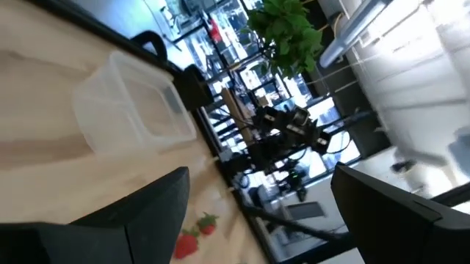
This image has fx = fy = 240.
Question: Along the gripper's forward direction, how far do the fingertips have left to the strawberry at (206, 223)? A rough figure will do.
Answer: 27 centimeters.

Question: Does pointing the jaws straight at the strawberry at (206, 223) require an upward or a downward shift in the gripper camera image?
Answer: Down.

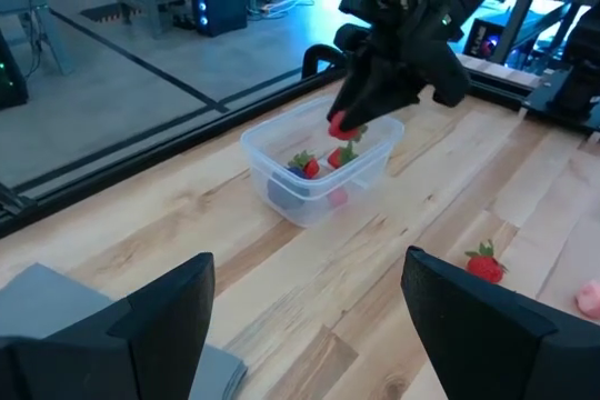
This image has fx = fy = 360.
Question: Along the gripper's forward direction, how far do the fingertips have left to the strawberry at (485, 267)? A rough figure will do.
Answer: 21 centimeters.

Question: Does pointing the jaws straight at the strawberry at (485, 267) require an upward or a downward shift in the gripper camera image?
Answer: Down.

